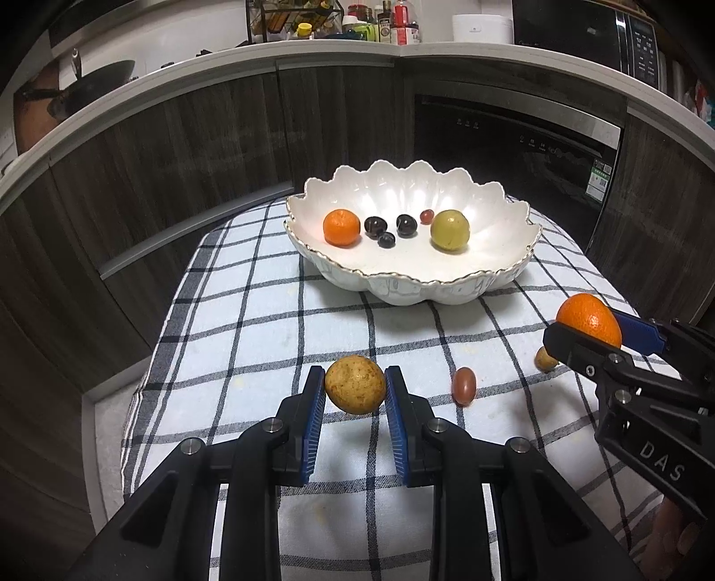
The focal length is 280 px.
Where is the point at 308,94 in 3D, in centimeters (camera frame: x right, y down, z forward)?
(-11.7, -53.0, 53.6)

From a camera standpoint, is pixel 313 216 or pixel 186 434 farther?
pixel 313 216

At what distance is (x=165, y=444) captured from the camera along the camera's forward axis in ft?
0.52

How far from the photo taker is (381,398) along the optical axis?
112 millimetres

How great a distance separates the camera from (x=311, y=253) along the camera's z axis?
0.713 feet

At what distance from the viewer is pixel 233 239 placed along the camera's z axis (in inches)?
14.36

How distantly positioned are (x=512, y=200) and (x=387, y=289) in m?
0.39

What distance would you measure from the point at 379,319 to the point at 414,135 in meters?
0.75

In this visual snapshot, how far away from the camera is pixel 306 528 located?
0.409 ft

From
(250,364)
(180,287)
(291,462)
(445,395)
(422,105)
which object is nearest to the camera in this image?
(291,462)

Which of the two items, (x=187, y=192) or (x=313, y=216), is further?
(x=187, y=192)

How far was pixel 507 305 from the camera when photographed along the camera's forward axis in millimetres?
252

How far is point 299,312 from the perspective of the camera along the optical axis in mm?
260

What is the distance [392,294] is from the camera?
0.21m

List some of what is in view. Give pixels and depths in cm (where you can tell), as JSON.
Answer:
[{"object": "yellow-green round fruit", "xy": [450, 230], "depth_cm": 28.8}, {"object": "white scalloped bowl", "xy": [500, 267]}, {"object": "small speckled tan fruit", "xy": [355, 390], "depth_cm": 10.6}, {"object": "tiny red fruit", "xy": [426, 216]}, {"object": "reddish oval fruit", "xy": [464, 386], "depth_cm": 17.9}, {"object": "checked cloth", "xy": [277, 322], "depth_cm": 25.1}]

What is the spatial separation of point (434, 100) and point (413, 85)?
0.10 m

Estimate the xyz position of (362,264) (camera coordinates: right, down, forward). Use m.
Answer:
(0.008, -0.044, 0.297)

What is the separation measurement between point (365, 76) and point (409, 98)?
0.17 meters
